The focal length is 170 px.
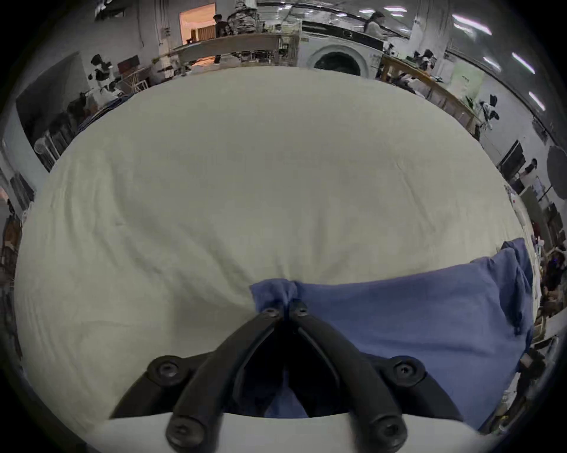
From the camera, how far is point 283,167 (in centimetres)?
14.7

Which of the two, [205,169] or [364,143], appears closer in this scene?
[205,169]

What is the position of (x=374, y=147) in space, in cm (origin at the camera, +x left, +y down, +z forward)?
(-11.7, -10.2, 18.0)

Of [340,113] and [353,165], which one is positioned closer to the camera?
[353,165]

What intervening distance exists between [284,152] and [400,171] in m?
0.140

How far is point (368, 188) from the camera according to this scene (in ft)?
0.491

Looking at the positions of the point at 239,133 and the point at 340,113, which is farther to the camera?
the point at 340,113

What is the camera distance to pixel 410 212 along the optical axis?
149 mm

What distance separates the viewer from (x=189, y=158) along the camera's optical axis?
0.476 feet

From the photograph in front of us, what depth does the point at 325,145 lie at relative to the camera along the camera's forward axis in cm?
16.9

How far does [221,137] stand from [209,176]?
63 millimetres

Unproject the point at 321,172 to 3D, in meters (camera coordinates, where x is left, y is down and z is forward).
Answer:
(-0.035, -0.050, 0.148)

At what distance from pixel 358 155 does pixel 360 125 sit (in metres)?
0.089

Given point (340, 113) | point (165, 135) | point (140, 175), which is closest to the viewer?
point (140, 175)

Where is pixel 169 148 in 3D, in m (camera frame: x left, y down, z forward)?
(0.133, -0.092, 0.153)

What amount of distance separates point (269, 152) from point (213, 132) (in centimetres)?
8.1

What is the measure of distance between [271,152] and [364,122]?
0.177 meters

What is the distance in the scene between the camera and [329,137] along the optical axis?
178 millimetres

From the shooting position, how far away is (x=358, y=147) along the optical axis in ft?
0.576

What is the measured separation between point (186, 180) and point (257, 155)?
0.071m

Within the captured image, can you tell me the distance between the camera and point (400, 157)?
179 mm

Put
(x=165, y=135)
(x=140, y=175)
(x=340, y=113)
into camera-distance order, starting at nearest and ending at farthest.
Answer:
1. (x=140, y=175)
2. (x=165, y=135)
3. (x=340, y=113)

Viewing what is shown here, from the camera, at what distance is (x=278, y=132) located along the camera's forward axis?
0.174m
